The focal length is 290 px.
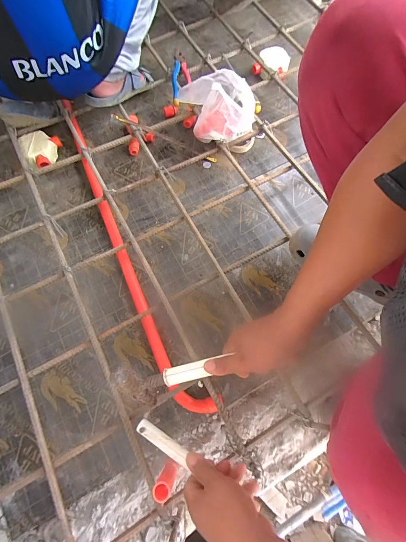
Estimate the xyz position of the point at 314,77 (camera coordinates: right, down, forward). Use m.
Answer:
(0.133, -0.230, 0.341)

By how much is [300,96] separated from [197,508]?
54.0cm

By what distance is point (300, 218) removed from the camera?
0.755 m

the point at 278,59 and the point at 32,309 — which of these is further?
the point at 278,59

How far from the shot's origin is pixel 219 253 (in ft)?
2.352

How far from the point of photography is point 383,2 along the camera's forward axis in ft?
0.932

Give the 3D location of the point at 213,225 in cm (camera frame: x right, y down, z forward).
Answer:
(2.7, -11.8, 74.8)

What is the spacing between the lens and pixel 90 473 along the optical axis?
0.568 m

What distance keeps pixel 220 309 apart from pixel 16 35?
25.09 inches

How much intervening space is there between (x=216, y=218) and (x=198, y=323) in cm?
27.9

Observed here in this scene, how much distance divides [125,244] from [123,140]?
30.2cm

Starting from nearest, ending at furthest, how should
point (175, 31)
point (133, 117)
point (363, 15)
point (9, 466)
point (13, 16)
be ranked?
1. point (363, 15)
2. point (13, 16)
3. point (9, 466)
4. point (133, 117)
5. point (175, 31)

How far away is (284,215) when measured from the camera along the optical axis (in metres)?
0.758

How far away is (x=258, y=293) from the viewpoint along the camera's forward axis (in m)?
0.687

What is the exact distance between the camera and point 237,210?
2.495ft

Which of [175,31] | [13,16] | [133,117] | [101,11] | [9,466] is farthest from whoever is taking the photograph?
[175,31]

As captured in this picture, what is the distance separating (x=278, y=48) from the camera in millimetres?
886

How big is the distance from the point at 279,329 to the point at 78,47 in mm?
598

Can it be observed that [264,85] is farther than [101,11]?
Yes

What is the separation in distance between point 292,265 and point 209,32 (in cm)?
87.9

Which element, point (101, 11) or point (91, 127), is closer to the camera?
point (101, 11)

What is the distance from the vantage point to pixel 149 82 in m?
0.852

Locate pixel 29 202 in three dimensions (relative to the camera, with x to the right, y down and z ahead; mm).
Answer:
(-473, -187, 783)
